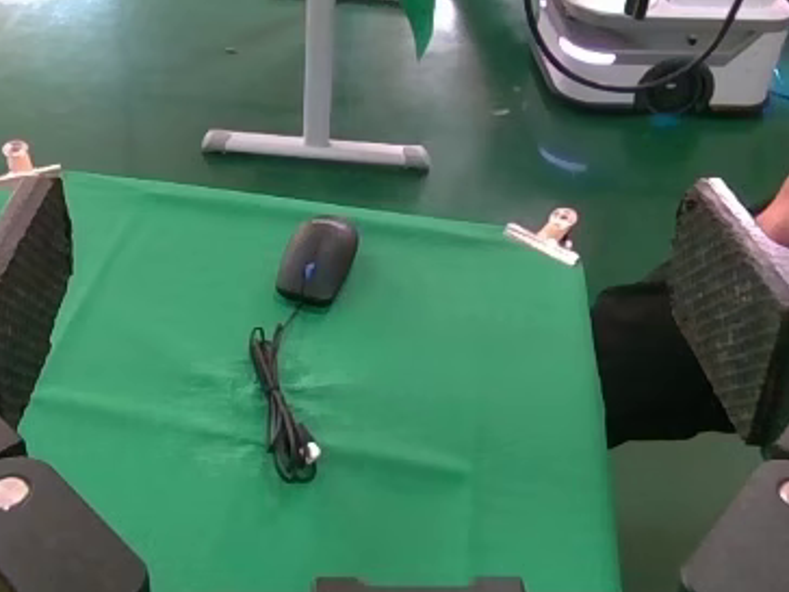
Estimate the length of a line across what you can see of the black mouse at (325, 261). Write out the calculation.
Physical size ≈ 6.1 cm
Edge pixels: (284, 248), (350, 270)
Apparent size = √((350 − 284)² + (270 − 248)²) = 70 px
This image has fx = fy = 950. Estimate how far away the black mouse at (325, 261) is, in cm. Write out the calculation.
Depth = focal length × physical size / apparent size = 950 × 6.1 / 70 = 82.8 cm
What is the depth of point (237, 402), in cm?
72.0
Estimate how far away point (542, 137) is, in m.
2.498
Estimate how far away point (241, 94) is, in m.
2.698
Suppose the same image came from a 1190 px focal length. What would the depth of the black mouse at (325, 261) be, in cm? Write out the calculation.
Depth = focal length × physical size / apparent size = 1190 × 6.1 / 70 = 103.7 cm
